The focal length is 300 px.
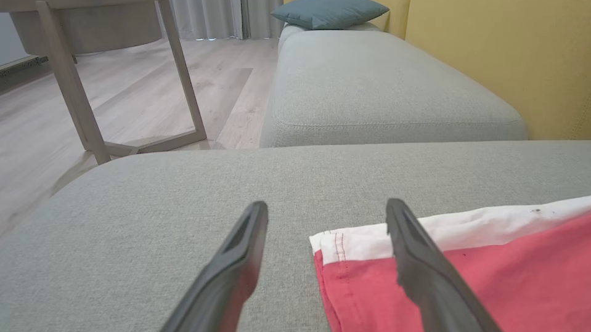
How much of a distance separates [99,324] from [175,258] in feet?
0.214

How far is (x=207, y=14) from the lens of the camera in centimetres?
346.8

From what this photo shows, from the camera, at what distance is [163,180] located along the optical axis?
1.194 ft

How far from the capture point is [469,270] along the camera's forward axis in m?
0.193

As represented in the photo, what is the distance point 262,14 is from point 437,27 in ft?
9.081

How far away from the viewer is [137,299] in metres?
0.221

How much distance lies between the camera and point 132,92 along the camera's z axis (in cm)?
193.0

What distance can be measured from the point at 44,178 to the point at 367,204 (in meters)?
1.251

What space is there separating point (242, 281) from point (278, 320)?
13.8cm

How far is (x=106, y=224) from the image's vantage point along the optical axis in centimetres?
30.0

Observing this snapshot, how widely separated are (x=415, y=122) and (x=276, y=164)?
0.333m

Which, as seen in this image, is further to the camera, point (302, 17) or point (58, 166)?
point (302, 17)

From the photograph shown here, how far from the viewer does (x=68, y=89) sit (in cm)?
81.5

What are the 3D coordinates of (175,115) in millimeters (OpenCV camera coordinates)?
(-593, -251, 1578)

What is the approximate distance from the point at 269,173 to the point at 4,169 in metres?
1.330

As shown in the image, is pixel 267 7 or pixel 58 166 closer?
pixel 58 166

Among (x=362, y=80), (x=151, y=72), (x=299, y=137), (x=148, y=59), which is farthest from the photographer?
(x=148, y=59)

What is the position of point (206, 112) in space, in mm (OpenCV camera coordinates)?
(-445, -271, 1592)

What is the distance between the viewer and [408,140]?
22.69 inches

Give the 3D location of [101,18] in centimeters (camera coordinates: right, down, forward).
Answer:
(-49.0, -37.6, 81.5)

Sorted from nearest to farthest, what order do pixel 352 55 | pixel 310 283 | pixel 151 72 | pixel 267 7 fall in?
pixel 310 283 → pixel 352 55 → pixel 151 72 → pixel 267 7

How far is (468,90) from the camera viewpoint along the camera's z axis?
0.663 metres

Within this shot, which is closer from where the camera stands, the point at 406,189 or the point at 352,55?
the point at 406,189
